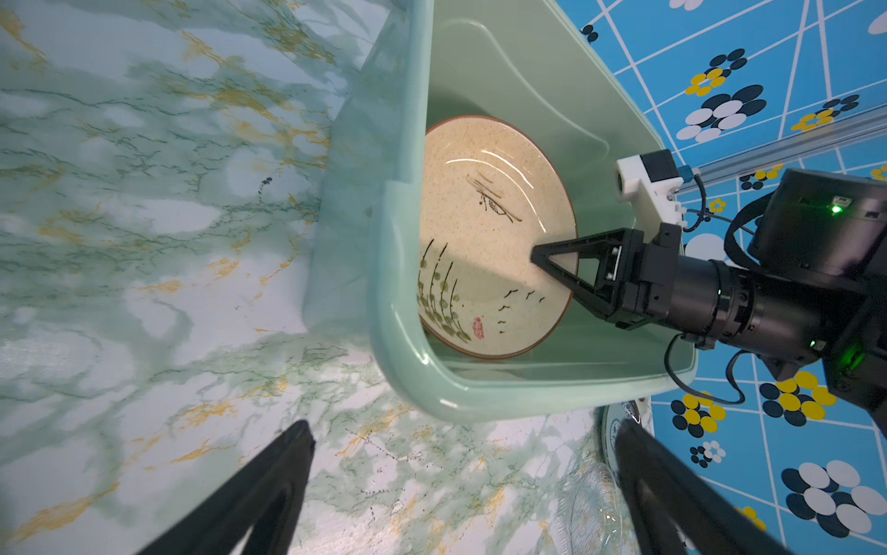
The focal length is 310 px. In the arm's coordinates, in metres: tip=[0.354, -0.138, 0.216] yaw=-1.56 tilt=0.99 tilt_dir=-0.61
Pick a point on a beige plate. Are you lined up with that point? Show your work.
Beige plate: at (497, 206)
Where the gripper would land if lowered vertically: (283, 387)
Offset right in the image ≈ 0.128 m
Offset up in the image ≈ 0.142 m
Image right, in the arm's axes = (cos(yaw), sin(yaw)) = (cos(-1.56), sin(-1.56)) = (0.011, -1.000)
Image up, in the arm's axes = (-sin(yaw), cos(yaw)) = (1.000, 0.011)
Move = offset right × image right + offset up × image up = 0.128 × (0.011, -1.000) + 0.142 × (1.000, 0.011) = (0.143, -0.126) m
Target = tip + move = (0.354, -0.138) + (0.143, -0.126) = (0.497, -0.264) m
Length of the move = √(0.143² + (-0.126)²) = 0.191 m
Lined up (within 0.02 m)? 0.191 ≥ 0.02, so no
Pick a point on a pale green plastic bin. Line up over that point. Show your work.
Pale green plastic bin: at (500, 58)
Where the gripper would land if lowered vertically: (283, 387)
Offset right in the image ≈ 0.086 m
Offset up in the image ≈ 0.234 m
Image right, in the arm's axes = (cos(yaw), sin(yaw)) = (cos(-1.56), sin(-1.56)) = (0.011, -1.000)
Image up, in the arm's axes = (-sin(yaw), cos(yaw)) = (1.000, 0.011)
Move = offset right × image right + offset up × image up = 0.086 × (0.011, -1.000) + 0.234 × (1.000, 0.011) = (0.235, -0.083) m
Target = tip + move = (0.354, -0.138) + (0.235, -0.083) = (0.589, -0.221) m
Length of the move = √(0.235² + (-0.083)²) = 0.249 m
Lined up already (within 0.02 m)? 0.249 ≥ 0.02, so no
